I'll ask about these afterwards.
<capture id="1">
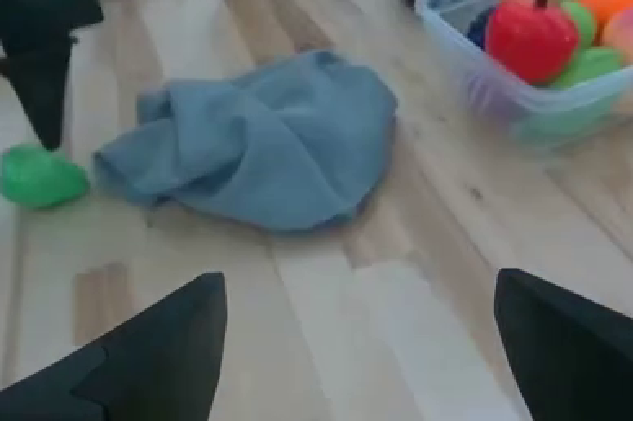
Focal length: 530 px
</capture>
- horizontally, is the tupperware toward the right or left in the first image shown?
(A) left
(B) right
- B
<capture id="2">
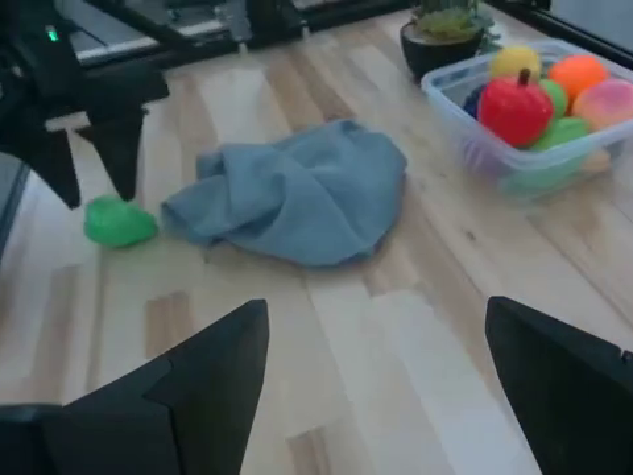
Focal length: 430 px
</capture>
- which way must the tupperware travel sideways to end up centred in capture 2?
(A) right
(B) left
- B
